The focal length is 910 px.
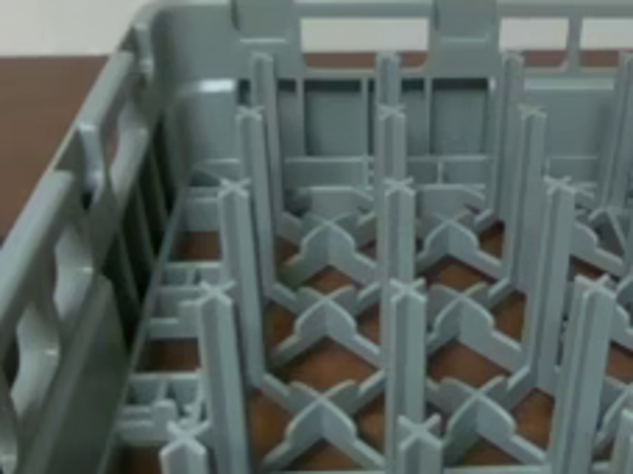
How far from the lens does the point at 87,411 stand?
29.8cm

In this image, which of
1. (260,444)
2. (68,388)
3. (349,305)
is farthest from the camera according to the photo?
(349,305)

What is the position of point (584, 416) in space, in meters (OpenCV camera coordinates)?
(0.083, 0.056, 0.276)

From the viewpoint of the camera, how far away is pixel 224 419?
10.84 inches

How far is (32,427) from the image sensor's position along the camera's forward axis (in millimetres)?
256

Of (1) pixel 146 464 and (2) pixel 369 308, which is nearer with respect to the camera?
(1) pixel 146 464

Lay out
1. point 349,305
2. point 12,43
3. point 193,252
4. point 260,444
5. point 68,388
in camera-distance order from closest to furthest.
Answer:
point 68,388
point 260,444
point 349,305
point 193,252
point 12,43

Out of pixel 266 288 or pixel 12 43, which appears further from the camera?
pixel 12 43

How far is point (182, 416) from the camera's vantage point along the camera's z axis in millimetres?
331

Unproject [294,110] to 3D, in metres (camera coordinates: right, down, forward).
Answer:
(-0.009, -0.059, 0.423)

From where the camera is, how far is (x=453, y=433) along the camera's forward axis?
297 millimetres

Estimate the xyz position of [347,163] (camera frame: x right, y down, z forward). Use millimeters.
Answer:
(16, -35, 432)

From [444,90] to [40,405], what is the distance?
9.48 inches

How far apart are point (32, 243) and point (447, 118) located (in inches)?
8.98

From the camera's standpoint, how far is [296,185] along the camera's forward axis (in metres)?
0.434

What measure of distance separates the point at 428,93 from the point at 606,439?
187 mm

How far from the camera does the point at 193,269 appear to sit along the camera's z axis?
1.311ft

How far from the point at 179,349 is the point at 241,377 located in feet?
0.317

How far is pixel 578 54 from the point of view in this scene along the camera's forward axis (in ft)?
1.340

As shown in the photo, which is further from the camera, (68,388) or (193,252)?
(193,252)

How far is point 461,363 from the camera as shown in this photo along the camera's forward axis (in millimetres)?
346

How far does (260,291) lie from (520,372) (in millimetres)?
105

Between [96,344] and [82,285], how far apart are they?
0.89 inches
